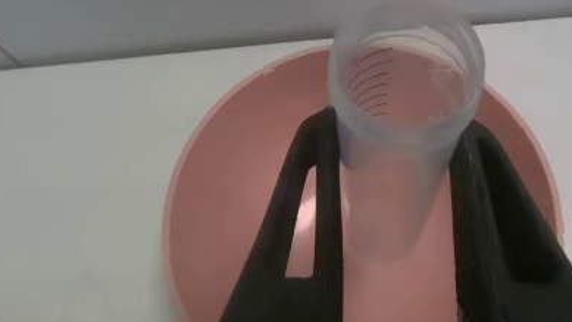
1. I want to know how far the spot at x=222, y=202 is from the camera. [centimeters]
21.4 centimeters.
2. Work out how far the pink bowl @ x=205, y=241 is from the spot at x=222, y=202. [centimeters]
2.0 centimeters.
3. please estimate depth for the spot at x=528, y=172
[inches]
6.9 inches.
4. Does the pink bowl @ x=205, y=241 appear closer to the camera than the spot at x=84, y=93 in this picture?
Yes.
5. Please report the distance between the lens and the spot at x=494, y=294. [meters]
0.074 meters.
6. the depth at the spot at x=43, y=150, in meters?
0.298 meters.
